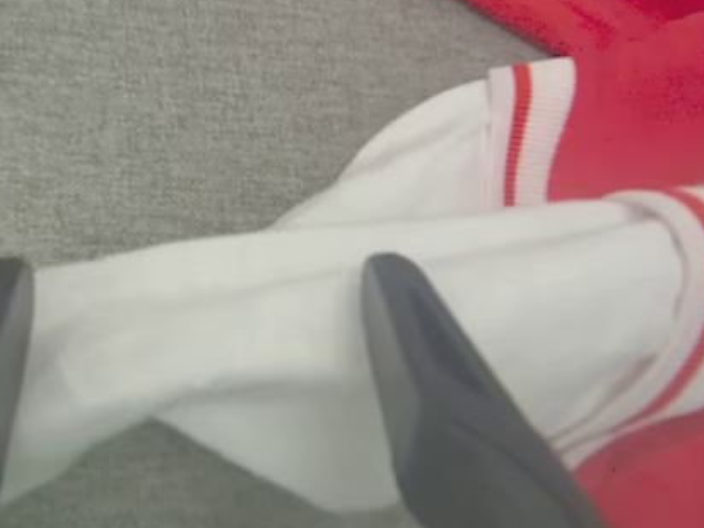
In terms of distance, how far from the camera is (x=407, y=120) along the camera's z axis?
16.8 centimetres

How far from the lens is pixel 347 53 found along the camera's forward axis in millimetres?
180

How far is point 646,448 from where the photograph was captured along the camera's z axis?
0.163 m

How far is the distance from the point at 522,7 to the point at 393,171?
6.2 centimetres

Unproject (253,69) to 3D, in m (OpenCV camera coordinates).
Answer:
(-0.021, -0.041, 0.171)

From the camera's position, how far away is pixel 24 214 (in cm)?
14.5

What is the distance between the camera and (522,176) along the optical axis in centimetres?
17.1

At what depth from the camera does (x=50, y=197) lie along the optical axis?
5.79 inches

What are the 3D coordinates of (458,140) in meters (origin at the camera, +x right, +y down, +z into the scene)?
(0.020, -0.024, 0.166)

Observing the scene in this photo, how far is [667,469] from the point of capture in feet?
0.546

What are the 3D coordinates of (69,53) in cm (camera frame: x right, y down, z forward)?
(-5.6, -4.2, 15.8)

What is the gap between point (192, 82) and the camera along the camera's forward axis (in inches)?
6.50

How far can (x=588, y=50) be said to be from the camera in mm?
197
